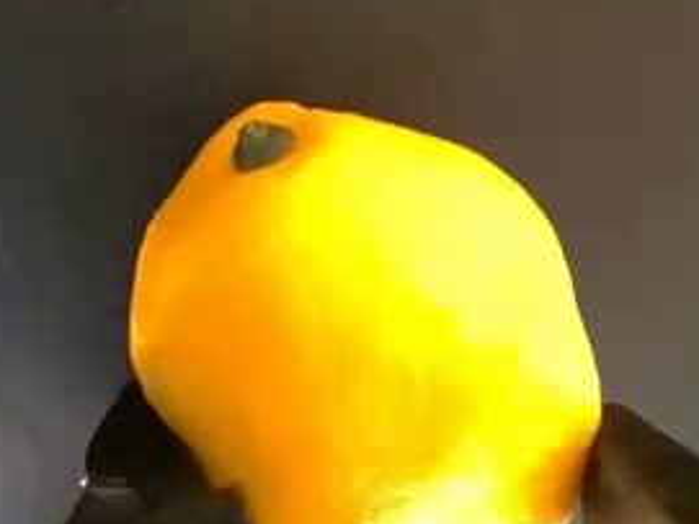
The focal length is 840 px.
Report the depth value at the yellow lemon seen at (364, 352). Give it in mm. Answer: Looks like 83 mm.
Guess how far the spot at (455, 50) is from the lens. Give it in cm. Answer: 11.9 cm from the camera.
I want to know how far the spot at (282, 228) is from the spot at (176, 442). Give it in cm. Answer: Roughly 2.4 cm.
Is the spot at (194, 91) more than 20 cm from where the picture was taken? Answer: No.
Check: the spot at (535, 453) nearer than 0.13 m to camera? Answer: Yes.
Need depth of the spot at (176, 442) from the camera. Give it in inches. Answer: Somewhere near 3.4 in.
